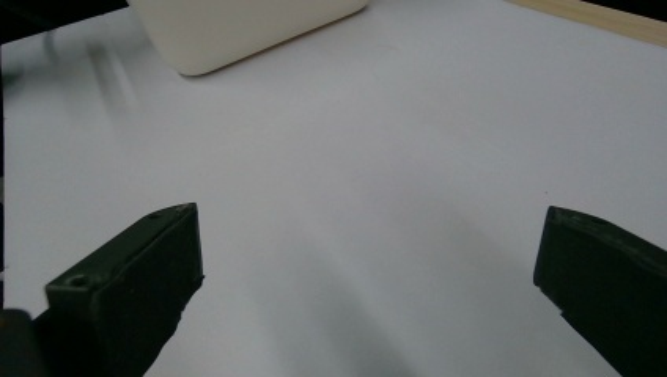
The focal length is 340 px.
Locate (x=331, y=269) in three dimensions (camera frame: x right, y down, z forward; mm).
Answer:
(-1, 44, 186)

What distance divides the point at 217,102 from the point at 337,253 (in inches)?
7.71

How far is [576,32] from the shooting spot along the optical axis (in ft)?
1.02

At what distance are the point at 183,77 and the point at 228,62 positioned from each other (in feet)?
0.17

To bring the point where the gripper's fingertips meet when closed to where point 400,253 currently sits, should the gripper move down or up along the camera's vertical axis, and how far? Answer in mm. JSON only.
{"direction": "down", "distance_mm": 29}

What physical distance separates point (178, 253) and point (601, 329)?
0.09 metres

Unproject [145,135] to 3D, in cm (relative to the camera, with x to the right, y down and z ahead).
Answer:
(-16.1, -4.5, 29.2)

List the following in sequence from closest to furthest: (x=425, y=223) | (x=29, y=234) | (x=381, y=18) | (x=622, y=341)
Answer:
1. (x=622, y=341)
2. (x=425, y=223)
3. (x=29, y=234)
4. (x=381, y=18)

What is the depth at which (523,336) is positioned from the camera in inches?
5.92

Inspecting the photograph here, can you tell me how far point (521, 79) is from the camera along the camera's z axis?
0.908ft

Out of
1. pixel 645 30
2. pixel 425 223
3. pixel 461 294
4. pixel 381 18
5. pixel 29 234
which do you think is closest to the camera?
pixel 461 294

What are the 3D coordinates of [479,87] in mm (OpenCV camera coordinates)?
(119, -82, 277)

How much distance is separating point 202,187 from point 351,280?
0.13 metres

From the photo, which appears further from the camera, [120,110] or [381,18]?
[381,18]

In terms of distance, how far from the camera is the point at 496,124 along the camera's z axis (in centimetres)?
24.5

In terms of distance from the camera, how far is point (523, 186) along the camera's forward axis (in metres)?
0.20

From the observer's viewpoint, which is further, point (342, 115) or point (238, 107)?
point (238, 107)

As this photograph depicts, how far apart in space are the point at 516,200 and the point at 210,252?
0.601 ft

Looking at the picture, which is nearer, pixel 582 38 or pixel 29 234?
pixel 29 234

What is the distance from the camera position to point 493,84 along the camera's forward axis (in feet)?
0.91

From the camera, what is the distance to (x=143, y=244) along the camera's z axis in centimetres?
6.9

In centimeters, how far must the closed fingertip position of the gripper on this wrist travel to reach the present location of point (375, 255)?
8.2

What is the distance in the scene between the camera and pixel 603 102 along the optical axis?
0.803 ft

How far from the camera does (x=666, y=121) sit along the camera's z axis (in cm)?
22.4

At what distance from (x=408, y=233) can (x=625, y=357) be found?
129 mm

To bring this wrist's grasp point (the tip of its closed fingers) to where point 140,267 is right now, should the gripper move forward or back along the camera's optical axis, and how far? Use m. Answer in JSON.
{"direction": "back", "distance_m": 0.046}

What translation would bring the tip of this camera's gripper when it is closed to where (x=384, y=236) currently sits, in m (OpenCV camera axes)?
(0.021, 0.021, 0.082)
